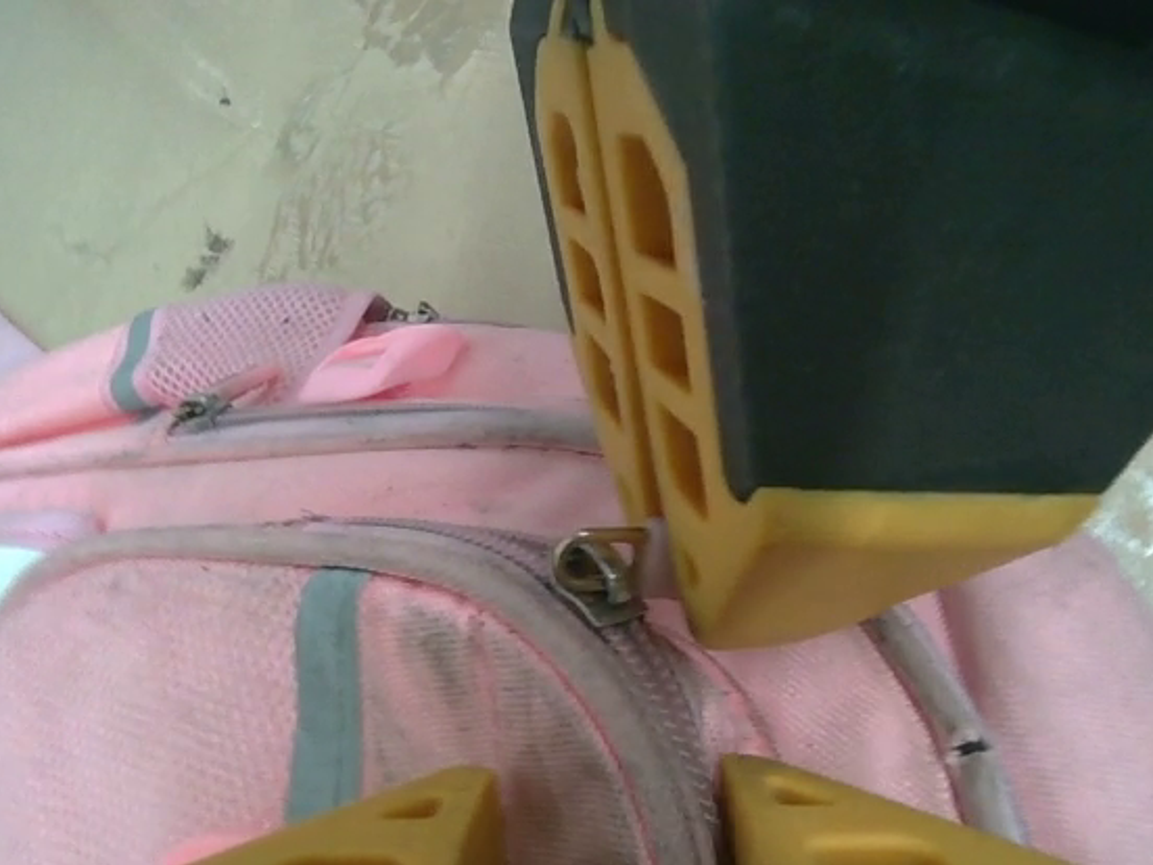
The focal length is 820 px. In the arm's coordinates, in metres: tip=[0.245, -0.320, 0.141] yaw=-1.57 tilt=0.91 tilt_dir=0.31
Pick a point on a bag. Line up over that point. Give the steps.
Bag: at (264, 565)
Spot straight below the gripper: (599, 793)
Error right in the image ≈ -0.043 m
Error up in the image ≈ 0.028 m
Image right, in the arm's axes = (cos(yaw), sin(yaw)) = (cos(-1.57), sin(-1.57)) = (0.001, -1.000)
Image up, in the arm's axes = (-sin(yaw), cos(yaw)) = (1.000, 0.001)
Move = error right × image right + error up × image up = -0.043 × (0.001, -1.000) + 0.028 × (1.000, 0.001) = (0.028, 0.043) m
Goal = tip + move = (0.245, -0.320) + (0.028, 0.043) = (0.273, -0.277) m
Distance to move = √(0.028² + 0.043²) = 0.051 m
Already lined up (within 0.02 m)? 0.051 ≥ 0.02, so no
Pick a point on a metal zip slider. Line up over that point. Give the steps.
Metal zip slider: at (594, 573)
Spot straight below the gripper: (599, 793)
Error right in the image ≈ 0.003 m
Error up in the image ≈ 0.023 m
Image right, in the arm's axes = (cos(yaw), sin(yaw)) = (cos(-1.57), sin(-1.57)) = (0.001, -1.000)
Image up, in the arm's axes = (-sin(yaw), cos(yaw)) = (1.000, 0.001)
Move = error right × image right + error up × image up = 0.003 × (0.001, -1.000) + 0.023 × (1.000, 0.001) = (0.023, -0.003) m
Goal = tip + move = (0.245, -0.320) + (0.023, -0.003) = (0.268, -0.323) m
Distance to move = √(0.023² + (-0.003)²) = 0.023 m
Already lined up (within 0.02 m)? 0.023 ≥ 0.02, so no
